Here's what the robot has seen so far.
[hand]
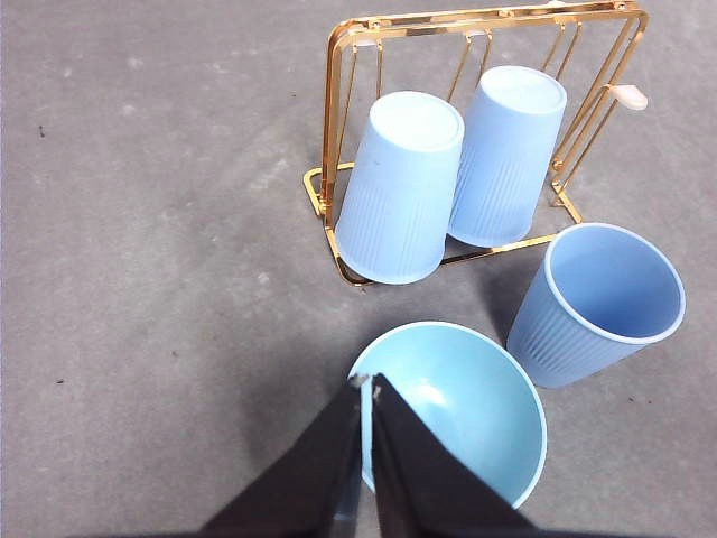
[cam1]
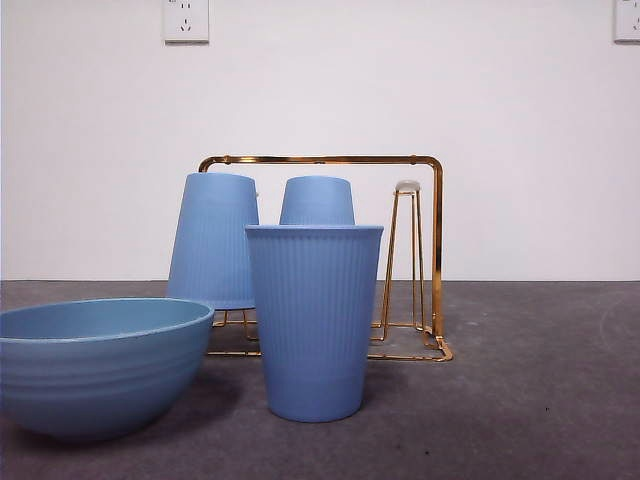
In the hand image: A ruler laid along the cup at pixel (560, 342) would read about 116 millimetres.
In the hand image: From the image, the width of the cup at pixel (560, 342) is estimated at 83 millimetres.
